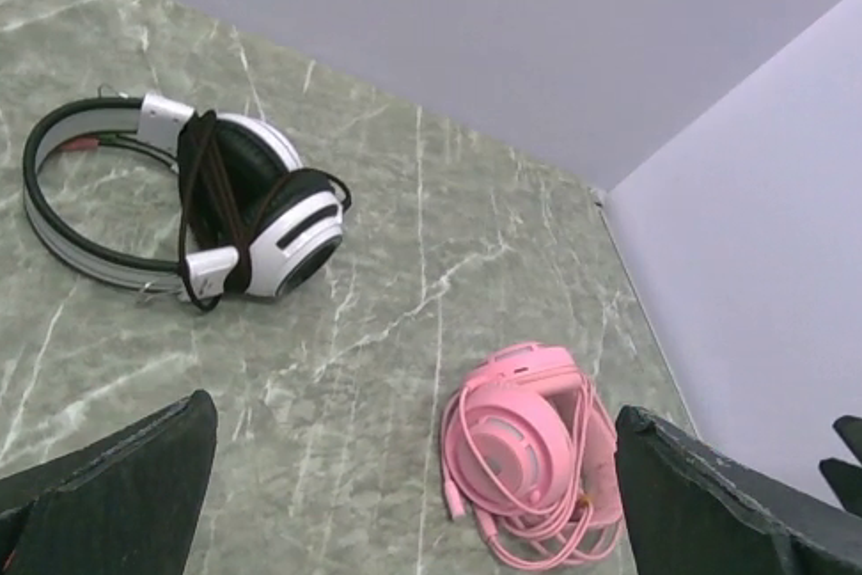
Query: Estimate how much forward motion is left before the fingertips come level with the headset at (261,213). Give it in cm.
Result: approx. 28.0 centimeters
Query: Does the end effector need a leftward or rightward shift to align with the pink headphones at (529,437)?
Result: right
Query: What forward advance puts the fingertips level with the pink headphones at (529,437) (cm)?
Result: approx. 18.9 centimeters
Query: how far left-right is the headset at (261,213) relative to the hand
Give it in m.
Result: left by 0.121 meters
